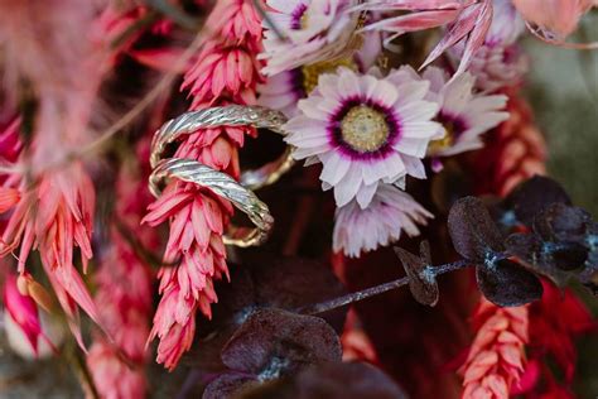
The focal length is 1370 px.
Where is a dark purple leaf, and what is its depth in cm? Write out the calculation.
Location: (280, 344)
Edges: (222, 350), (337, 337)
Apparent span = sqrt((337 - 222)**2 + (350 - 337)**2) = 116 px
True span ~ 1.7 cm
Depth = focal length * true span / apparent span = 1370 * 1.7 / 116 = 20.1 cm
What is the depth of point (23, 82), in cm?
19.3
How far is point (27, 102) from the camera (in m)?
0.194
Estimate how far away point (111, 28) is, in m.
0.217
